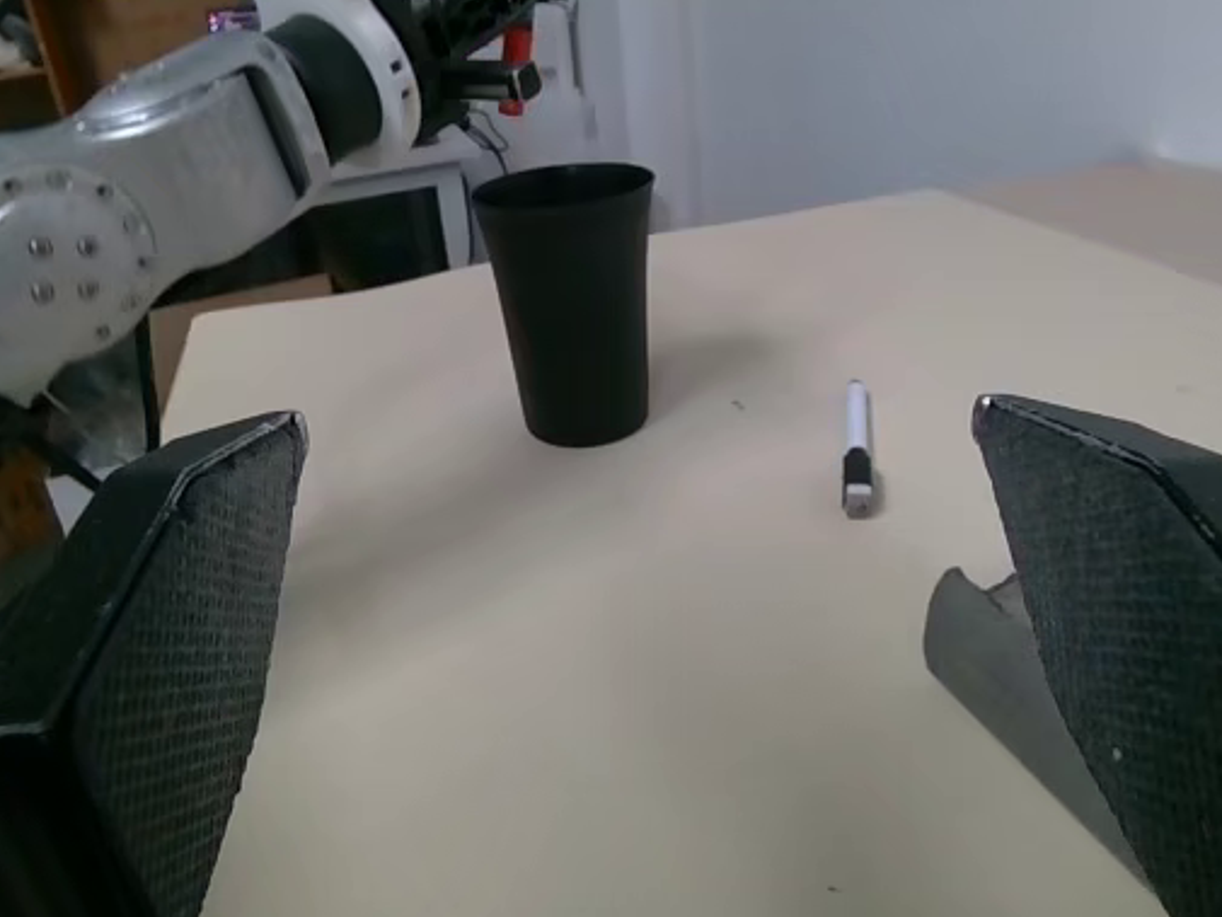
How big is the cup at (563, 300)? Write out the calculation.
Actual size ≈ 12.7 cm
Endpoints: (563, 165), (563, 446)
Size in pixels = 446 - 165 = 281 px
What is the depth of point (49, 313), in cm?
24.7
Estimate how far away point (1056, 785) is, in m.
0.23
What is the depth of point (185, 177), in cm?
26.0
